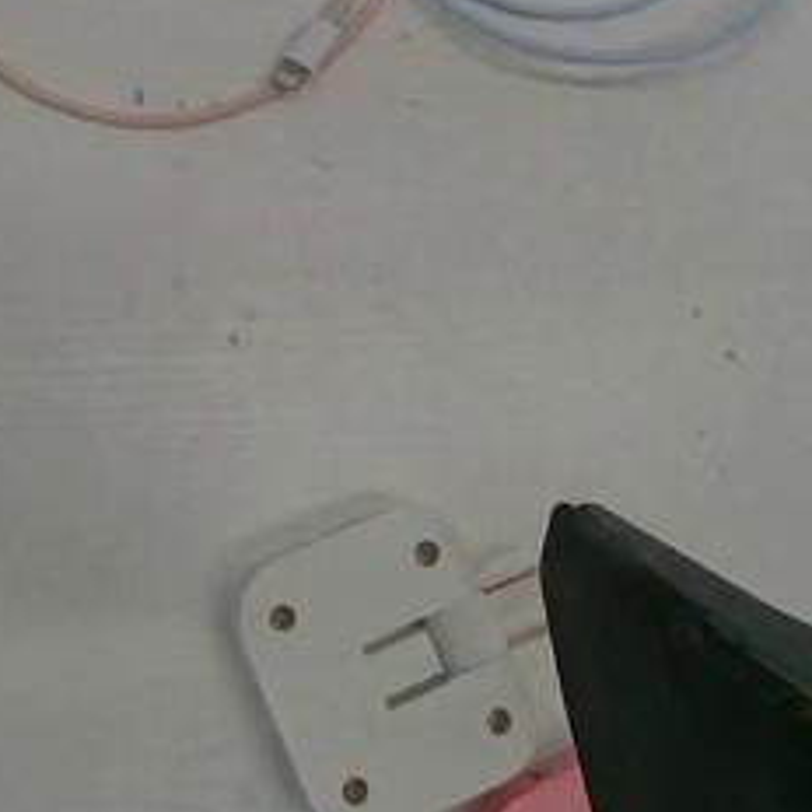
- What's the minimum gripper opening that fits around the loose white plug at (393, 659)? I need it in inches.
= 2.2
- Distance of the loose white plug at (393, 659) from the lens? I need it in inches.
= 11.7
